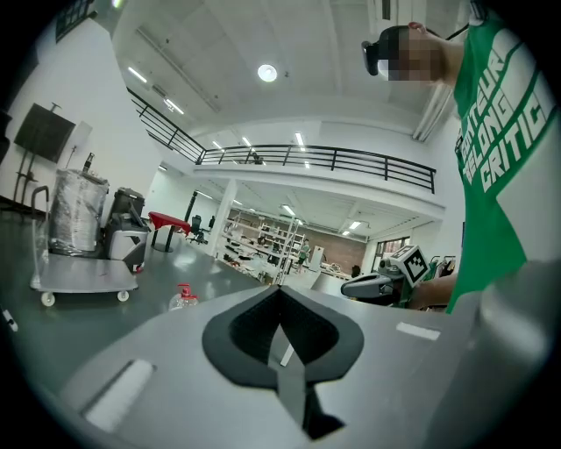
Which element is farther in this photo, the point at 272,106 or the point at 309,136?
the point at 309,136

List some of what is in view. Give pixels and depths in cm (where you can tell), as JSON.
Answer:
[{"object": "jug", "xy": [181, 298], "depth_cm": 78.2}, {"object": "cart", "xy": [82, 283]}]

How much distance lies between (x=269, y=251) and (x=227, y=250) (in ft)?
4.272

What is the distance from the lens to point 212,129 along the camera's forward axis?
5.204 meters

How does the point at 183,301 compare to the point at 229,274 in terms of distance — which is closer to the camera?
the point at 183,301

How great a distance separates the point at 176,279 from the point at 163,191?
491.0 cm

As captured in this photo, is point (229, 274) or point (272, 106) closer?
point (229, 274)

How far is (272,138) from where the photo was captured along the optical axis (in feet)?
20.261

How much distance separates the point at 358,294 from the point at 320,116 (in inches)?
187.33

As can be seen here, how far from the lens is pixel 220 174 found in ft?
13.040

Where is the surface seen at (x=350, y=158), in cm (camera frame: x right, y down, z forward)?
(175.7, -162.4, 292.8)

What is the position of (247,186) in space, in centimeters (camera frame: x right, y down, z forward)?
(-124.4, -140.0, 491.6)

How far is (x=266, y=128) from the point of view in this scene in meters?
5.714

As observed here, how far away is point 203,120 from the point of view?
17.614 ft

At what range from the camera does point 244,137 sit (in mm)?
6311

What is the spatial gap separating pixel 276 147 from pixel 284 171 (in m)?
1.334

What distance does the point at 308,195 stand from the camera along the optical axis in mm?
3928

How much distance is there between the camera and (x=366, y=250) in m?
6.785
